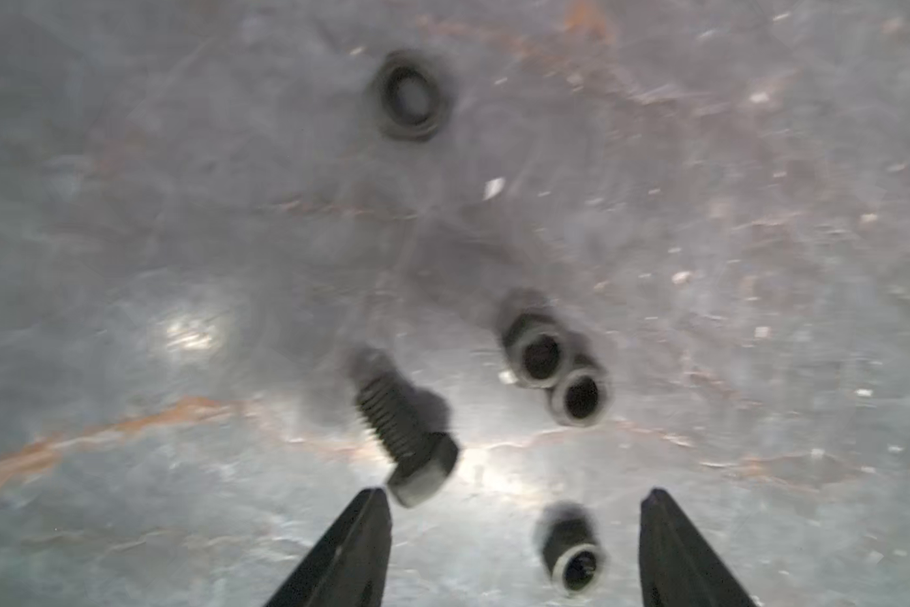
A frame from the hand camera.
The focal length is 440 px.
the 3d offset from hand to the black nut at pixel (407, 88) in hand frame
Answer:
Left: 2.8 cm / up: 7.4 cm / forward: 7.6 cm
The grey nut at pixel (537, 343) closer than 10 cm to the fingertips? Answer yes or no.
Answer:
Yes
